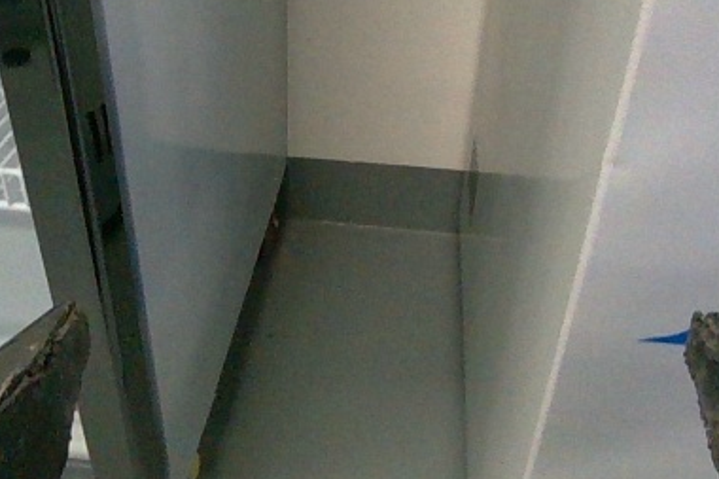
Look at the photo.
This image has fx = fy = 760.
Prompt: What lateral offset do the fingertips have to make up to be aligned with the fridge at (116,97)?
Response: Left: 4.3 inches.

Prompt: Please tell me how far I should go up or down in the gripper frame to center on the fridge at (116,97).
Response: Down: 3.4 inches.

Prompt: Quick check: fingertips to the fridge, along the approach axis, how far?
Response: 10.7 inches.

